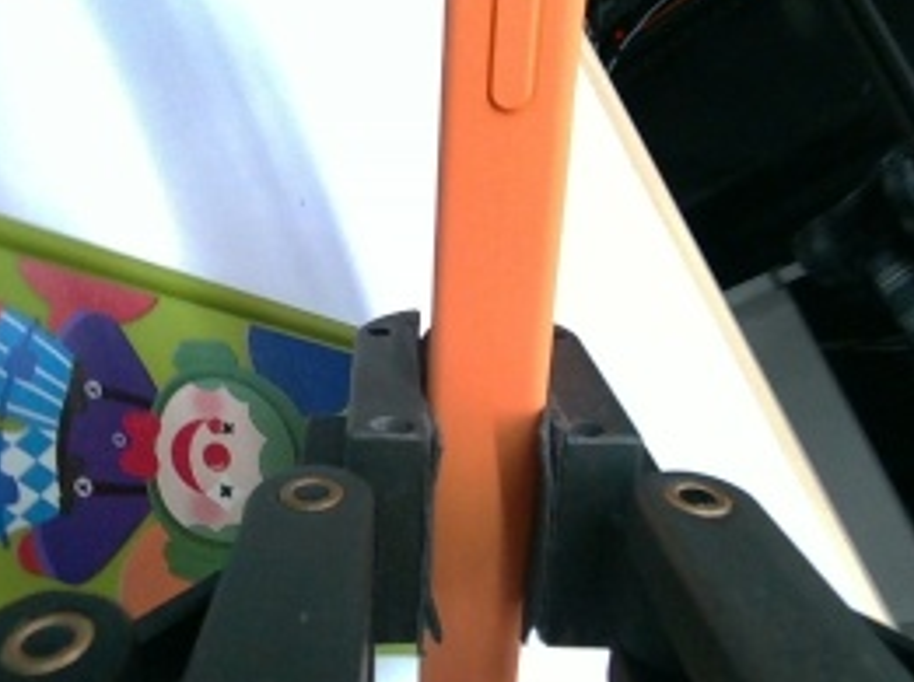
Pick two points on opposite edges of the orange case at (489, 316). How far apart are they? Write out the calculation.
True span ≈ 1.2 cm
Endpoints: (432, 314), (551, 320)
Span in the image = √((551 - 432)² + (320 - 314)²) = 119 px
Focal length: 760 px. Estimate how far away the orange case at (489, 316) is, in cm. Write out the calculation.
Distance = focal length · true span / span in the image = 760 · 1.2 / 119 = 7.7 cm
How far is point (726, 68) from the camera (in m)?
1.40
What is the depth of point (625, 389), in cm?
29.7
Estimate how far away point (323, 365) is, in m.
0.18
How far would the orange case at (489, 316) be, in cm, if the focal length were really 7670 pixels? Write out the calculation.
Distance = focal length · true span / span in the image = 7670 · 1.2 / 119 = 77.3 cm
